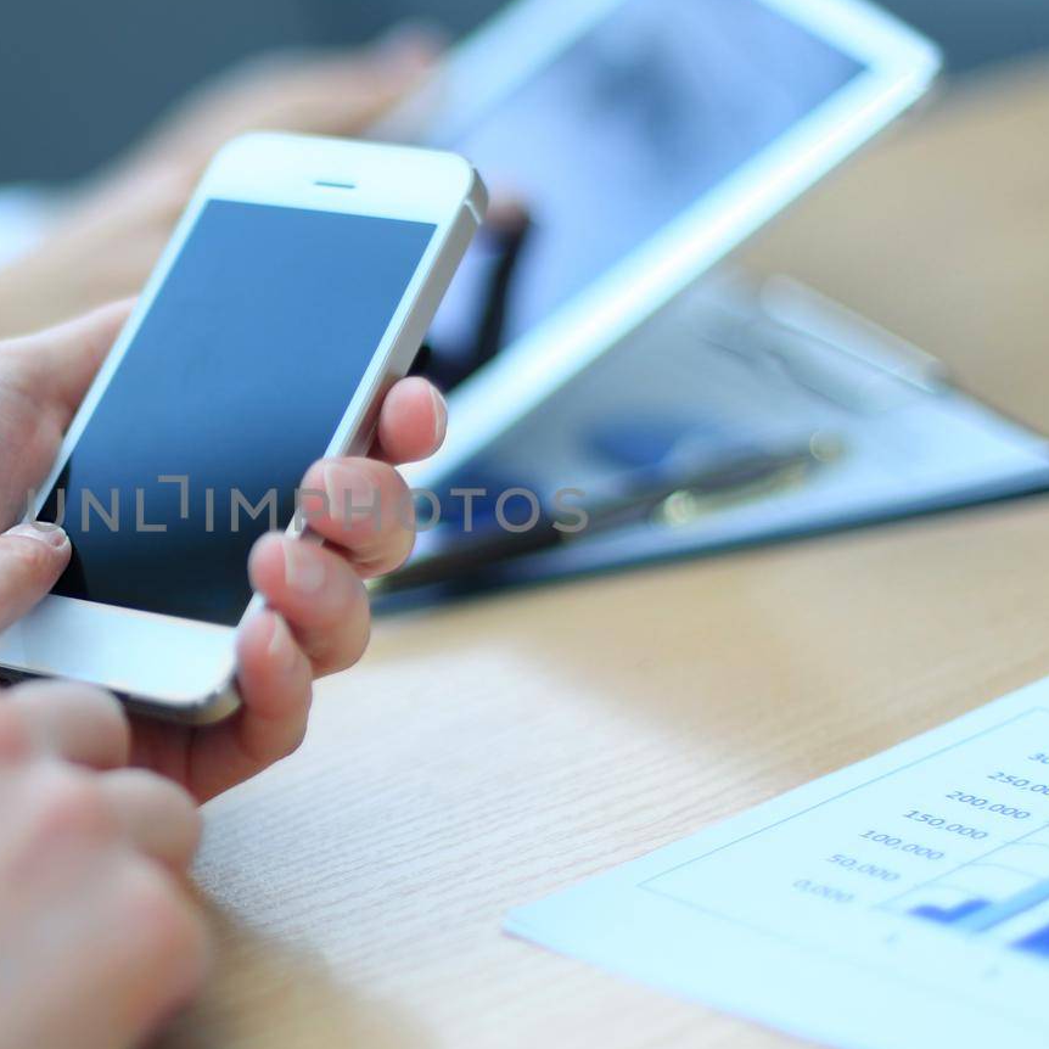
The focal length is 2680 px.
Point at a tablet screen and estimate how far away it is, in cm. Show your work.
Position in the image: (623, 144)
Endpoints: (428, 338), (767, 7)
Apparent size = √((767 - 428)² + (338 - 7)²) = 474 px
True size ≈ 14.3 cm
Distance = focal length × true size / apparent size = 2680 × 14.3 / 474 = 80.9 cm
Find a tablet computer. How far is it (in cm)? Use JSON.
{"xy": [643, 141], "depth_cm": 80.9}
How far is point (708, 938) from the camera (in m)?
0.569
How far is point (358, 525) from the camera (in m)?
0.621
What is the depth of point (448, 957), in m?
0.579
